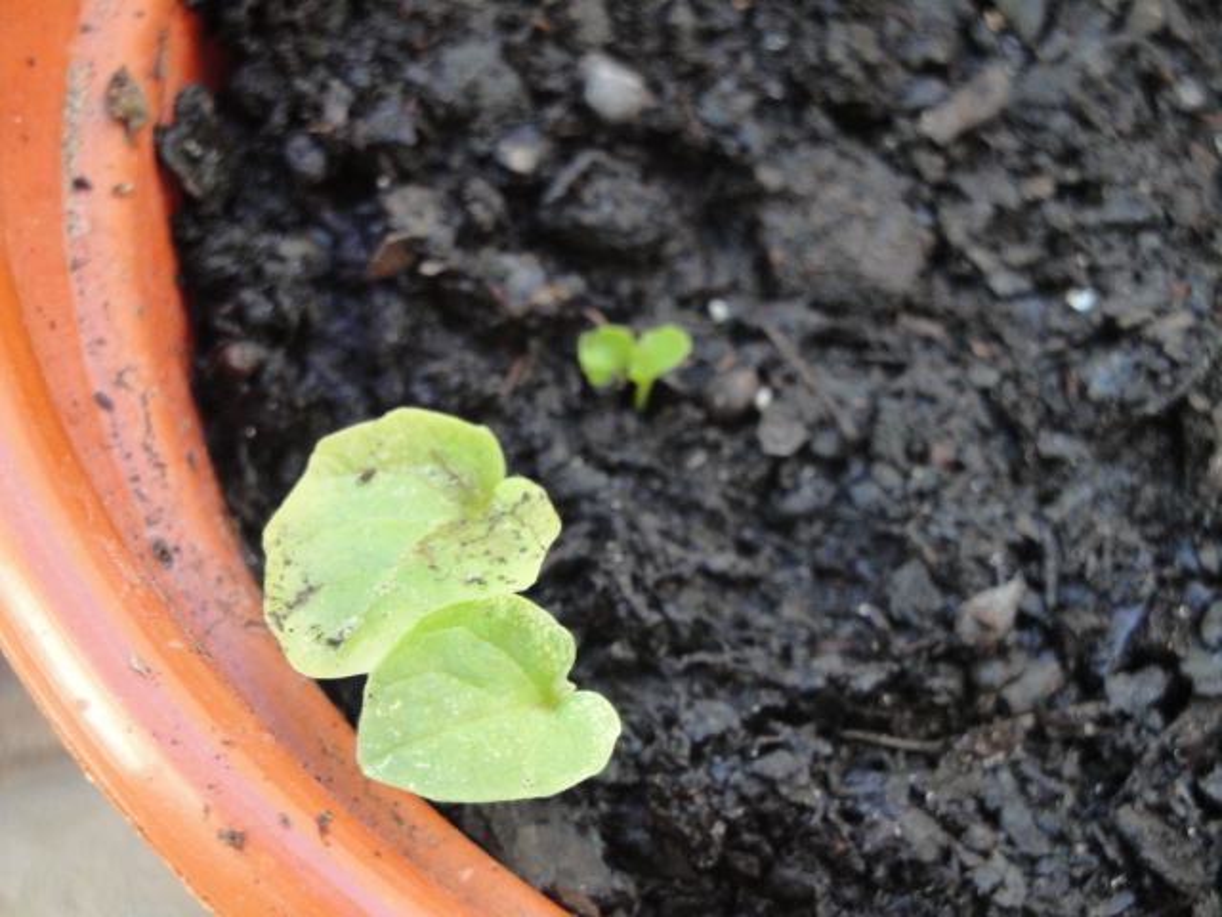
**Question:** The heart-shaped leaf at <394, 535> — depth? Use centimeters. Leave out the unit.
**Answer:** 18.4

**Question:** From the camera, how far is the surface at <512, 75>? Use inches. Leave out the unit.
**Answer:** 8.7

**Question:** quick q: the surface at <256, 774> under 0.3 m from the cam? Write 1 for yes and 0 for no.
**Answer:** 1

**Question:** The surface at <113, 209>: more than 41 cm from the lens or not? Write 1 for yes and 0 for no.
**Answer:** 0

